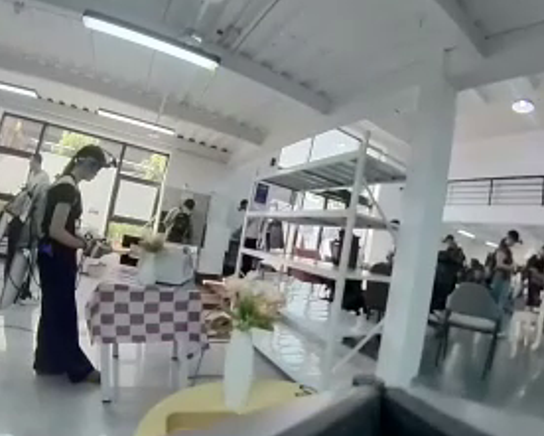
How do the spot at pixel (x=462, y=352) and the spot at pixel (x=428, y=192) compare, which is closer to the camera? Of the spot at pixel (x=462, y=352) and the spot at pixel (x=428, y=192), nearest the camera position is the spot at pixel (x=428, y=192).
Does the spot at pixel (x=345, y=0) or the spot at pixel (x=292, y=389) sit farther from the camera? Comparing how far the spot at pixel (x=345, y=0) and the spot at pixel (x=292, y=389) are from the camera, the farther is the spot at pixel (x=345, y=0).
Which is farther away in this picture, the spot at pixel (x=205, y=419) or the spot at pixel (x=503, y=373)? Measured from the camera, the farther of the spot at pixel (x=205, y=419) and the spot at pixel (x=503, y=373) is the spot at pixel (x=503, y=373).
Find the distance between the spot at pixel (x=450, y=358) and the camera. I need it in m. The estimated depth of the spot at pixel (x=450, y=358) from the camera is 2.23 meters.
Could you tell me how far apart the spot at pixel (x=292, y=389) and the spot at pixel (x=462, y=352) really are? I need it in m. The actual distance between the spot at pixel (x=292, y=389) and the spot at pixel (x=462, y=352) is close to 2.54 meters.
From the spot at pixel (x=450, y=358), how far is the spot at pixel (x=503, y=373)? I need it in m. A straight line from the spot at pixel (x=450, y=358) to the spot at pixel (x=503, y=373) would be 0.52 meters long.
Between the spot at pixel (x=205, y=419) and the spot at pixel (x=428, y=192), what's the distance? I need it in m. Straight-line distance, the spot at pixel (x=205, y=419) to the spot at pixel (x=428, y=192): 1.89 meters.
